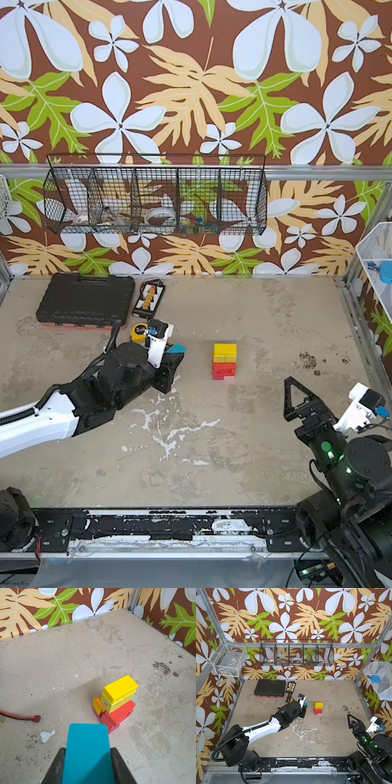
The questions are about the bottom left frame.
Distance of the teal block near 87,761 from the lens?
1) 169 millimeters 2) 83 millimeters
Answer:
2
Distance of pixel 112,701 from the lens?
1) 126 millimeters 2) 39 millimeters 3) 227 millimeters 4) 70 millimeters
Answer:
3
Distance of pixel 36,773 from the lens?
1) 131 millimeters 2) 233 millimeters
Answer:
2
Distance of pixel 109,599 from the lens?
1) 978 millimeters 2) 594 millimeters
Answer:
2
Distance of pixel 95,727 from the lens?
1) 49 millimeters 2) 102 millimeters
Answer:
2
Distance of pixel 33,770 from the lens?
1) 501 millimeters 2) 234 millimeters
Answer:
2
